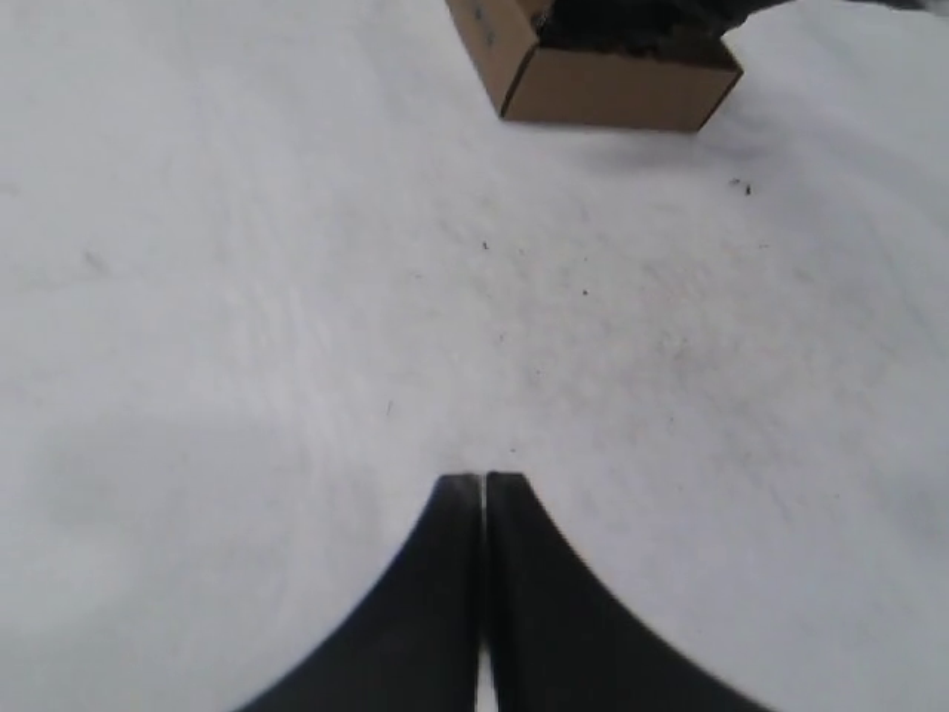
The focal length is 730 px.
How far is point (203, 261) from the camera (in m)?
0.287
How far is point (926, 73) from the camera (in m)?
0.670
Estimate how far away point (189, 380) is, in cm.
25.7
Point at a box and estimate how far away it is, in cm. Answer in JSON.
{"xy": [536, 82], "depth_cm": 39.4}
